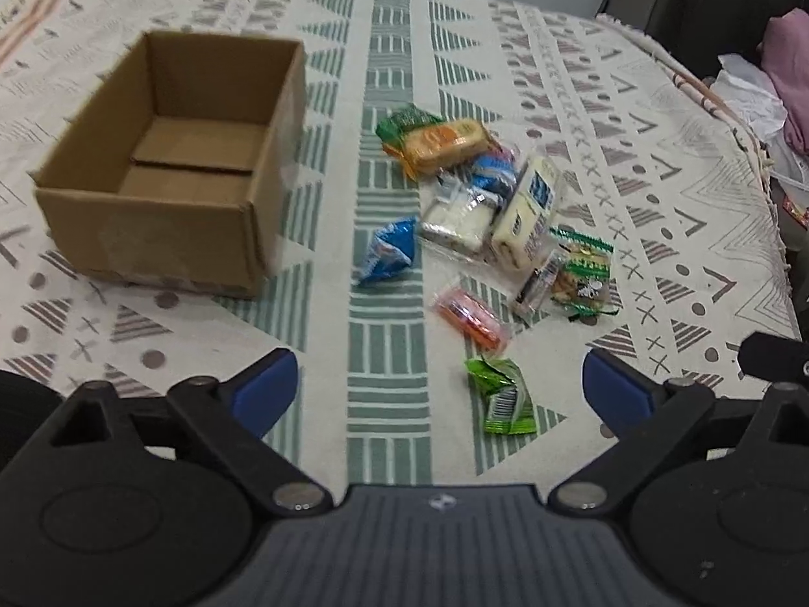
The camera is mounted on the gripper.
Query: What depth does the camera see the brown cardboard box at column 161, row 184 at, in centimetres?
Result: Maybe 34.6 cm.
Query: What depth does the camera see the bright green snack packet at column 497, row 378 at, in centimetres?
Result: Maybe 29.4 cm.
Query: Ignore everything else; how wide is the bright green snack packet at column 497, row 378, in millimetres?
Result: Roughly 27 mm.
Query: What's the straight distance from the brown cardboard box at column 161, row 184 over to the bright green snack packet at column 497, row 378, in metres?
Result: Roughly 0.299 m.
